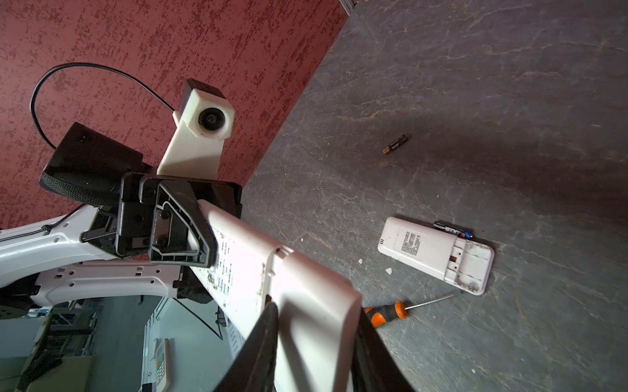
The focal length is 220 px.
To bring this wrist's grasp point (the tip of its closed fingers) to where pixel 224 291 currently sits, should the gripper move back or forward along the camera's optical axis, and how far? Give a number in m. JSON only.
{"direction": "forward", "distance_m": 0.038}

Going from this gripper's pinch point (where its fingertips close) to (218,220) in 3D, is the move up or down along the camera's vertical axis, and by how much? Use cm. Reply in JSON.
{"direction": "up", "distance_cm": 3.2}

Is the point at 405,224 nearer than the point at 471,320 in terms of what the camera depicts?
No

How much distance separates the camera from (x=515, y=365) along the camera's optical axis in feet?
0.696

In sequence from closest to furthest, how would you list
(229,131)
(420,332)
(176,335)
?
(229,131) → (420,332) → (176,335)

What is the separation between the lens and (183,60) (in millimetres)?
551

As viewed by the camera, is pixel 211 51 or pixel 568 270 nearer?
pixel 568 270

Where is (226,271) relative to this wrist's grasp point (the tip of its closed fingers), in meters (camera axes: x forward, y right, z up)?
(0.037, -0.049, 0.005)

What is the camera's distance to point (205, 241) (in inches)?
5.65

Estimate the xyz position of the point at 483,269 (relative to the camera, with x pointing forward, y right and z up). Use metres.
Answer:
(0.243, 0.192, -0.082)

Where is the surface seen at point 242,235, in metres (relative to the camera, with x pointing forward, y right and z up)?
(0.126, -0.039, -0.024)

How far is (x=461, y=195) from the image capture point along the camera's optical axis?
11.52 inches

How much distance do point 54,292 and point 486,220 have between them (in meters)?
0.639

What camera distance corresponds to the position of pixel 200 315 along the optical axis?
0.612 metres

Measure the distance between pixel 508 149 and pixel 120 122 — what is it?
2.536ft

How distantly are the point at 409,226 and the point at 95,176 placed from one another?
36.1 cm

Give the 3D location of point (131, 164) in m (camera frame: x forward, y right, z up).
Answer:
(0.229, -0.186, 0.026)

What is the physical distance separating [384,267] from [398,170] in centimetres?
14.9

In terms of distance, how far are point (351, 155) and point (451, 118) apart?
17.8 cm

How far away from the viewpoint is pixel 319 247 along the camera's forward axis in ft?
1.392

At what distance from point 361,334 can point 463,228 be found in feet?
0.887

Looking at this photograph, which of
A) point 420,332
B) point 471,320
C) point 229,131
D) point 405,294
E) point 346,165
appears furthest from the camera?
point 346,165

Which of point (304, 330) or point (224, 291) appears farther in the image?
point (224, 291)

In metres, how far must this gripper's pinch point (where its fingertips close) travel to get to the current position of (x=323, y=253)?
0.326

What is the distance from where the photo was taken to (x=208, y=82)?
23.54 inches

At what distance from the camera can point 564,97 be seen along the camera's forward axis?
0.839 ft

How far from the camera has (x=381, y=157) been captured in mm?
399
